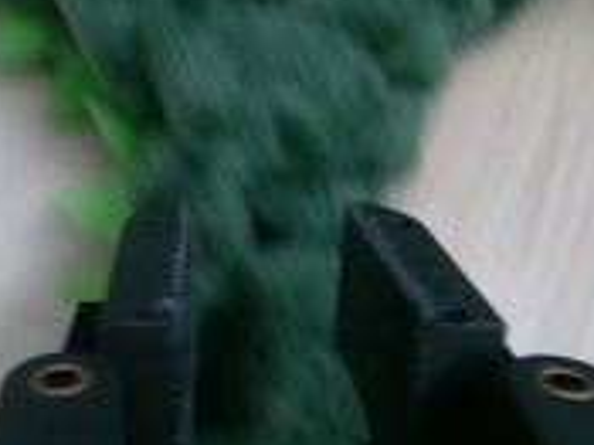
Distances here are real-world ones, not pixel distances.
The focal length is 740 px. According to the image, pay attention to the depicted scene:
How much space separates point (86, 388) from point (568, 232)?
0.523 feet

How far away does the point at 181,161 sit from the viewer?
0.123 m

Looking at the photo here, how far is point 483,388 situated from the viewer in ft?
0.251

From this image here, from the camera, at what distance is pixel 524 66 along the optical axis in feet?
0.733

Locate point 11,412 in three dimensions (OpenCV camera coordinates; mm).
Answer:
(-25, 17, 62)

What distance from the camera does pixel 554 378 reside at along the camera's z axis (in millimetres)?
75

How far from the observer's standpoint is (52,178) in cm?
15.9

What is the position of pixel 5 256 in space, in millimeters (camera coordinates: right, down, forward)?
(-61, 7, 148)

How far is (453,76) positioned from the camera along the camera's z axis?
212mm

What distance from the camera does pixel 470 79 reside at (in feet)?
0.702

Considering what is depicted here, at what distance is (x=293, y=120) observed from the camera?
0.136 meters

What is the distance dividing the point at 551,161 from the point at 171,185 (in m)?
0.125

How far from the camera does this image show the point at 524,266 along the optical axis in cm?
18.9

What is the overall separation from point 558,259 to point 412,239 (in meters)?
0.112

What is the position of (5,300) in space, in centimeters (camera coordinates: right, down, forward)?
(-5.9, 1.6, 14.4)

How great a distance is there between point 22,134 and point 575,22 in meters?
0.173

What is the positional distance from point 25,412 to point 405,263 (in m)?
0.045
